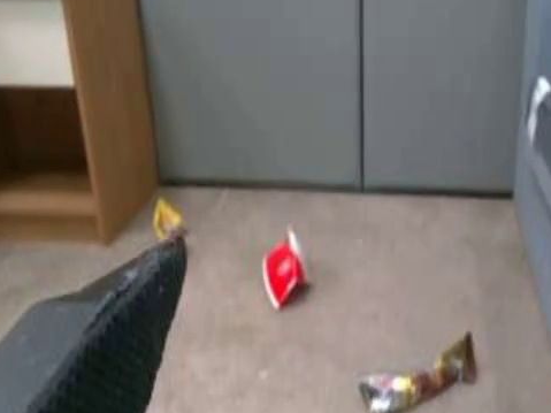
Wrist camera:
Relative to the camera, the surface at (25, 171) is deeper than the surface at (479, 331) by 62.0 cm.
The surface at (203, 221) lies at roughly 141.5 cm from the camera.
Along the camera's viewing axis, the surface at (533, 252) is 102.8 cm out.
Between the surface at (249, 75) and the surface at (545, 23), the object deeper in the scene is the surface at (249, 75).
